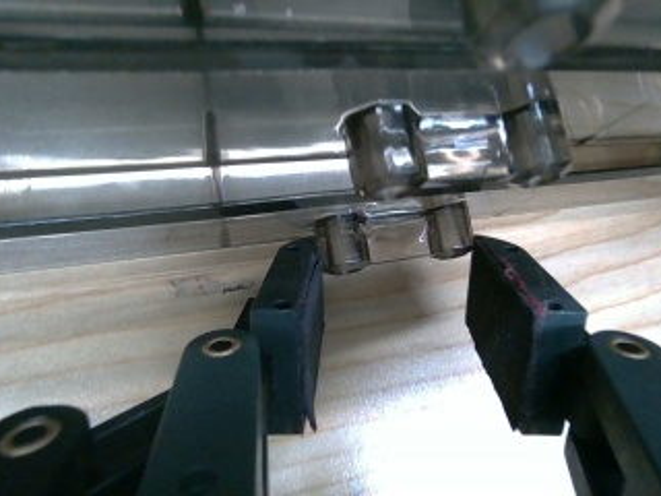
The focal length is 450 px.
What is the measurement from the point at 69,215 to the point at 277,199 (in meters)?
0.037

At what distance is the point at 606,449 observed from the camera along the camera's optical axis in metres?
0.062

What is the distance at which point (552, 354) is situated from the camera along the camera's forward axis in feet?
0.236

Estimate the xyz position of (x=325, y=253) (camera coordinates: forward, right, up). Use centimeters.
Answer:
(9.3, -0.1, -0.1)

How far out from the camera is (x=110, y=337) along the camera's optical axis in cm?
9.0

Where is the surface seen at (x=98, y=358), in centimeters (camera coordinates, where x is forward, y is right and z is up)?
(10.2, -5.1, -2.4)

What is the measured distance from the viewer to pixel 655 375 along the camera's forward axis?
0.060 metres

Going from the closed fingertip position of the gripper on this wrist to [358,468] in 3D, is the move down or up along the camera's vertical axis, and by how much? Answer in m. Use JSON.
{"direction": "down", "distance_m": 0.052}

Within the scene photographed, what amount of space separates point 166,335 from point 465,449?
0.102m

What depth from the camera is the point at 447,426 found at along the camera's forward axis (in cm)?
14.0

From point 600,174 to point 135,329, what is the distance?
121 millimetres

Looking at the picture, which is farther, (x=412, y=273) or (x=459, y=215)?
(x=412, y=273)

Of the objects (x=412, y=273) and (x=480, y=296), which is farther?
(x=412, y=273)

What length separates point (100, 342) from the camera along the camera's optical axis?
3.67 inches

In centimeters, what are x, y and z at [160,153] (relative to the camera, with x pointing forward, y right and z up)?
(7.9, -2.9, 1.6)

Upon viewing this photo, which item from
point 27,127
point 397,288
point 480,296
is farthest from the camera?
point 397,288

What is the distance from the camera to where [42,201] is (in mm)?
81

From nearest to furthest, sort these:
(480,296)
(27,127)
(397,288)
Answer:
1. (27,127)
2. (480,296)
3. (397,288)

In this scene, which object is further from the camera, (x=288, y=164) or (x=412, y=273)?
(x=412, y=273)

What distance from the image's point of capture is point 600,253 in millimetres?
159

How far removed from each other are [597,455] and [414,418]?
76 millimetres

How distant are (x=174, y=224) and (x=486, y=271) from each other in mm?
62

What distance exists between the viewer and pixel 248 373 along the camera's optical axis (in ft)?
0.200

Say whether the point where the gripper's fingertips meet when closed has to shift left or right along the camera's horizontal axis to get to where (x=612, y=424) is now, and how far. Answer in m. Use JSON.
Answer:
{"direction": "right", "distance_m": 0.022}

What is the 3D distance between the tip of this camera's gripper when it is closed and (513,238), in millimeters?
59

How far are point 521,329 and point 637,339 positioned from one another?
1.7 centimetres

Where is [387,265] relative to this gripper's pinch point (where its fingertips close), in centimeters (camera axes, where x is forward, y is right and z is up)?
(2.5, 0.2, 0.2)
